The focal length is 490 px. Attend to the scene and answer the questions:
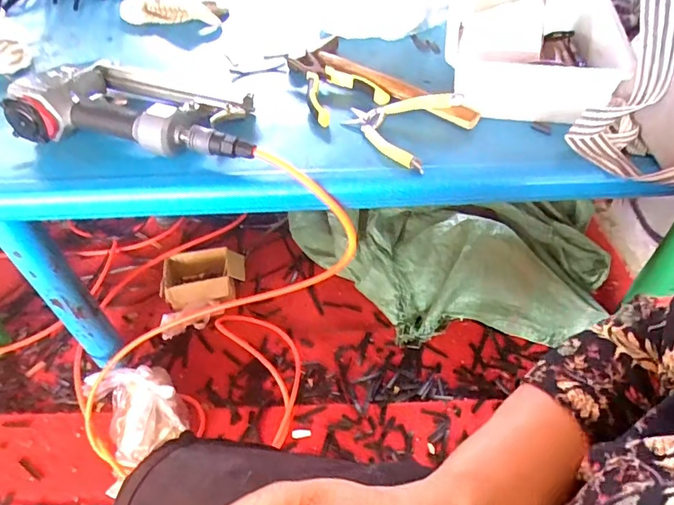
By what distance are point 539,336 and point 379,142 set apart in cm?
59.9

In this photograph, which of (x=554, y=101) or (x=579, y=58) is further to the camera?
(x=579, y=58)

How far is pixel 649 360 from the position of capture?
0.859 feet

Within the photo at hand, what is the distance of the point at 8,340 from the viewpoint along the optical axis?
0.99m

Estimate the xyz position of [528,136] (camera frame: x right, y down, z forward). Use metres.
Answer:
(0.234, -0.141, 0.603)

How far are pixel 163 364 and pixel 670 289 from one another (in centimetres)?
91.7

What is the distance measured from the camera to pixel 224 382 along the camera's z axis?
0.93 m

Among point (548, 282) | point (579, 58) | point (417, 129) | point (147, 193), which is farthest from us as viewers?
point (548, 282)

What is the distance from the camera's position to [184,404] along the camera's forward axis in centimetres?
87.3

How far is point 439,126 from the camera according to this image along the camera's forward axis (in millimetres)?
615

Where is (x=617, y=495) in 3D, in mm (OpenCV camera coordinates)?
(109, 94, 192)

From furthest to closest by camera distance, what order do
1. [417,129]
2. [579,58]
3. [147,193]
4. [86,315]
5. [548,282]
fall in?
[548,282] → [86,315] → [579,58] → [417,129] → [147,193]

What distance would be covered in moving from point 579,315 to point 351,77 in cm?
59.8

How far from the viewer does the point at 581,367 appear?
267 millimetres

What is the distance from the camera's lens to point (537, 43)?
2.524 feet

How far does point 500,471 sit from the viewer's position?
21.7cm

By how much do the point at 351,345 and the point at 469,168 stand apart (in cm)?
53.3

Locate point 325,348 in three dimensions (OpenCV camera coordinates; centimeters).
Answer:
(-2.2, 19.2, 98.8)

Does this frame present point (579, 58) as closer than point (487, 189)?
No

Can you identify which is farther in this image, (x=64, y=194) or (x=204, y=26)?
(x=204, y=26)

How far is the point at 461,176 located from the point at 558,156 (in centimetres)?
12.1

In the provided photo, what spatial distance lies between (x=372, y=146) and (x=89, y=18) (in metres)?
0.60

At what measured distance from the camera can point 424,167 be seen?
549mm
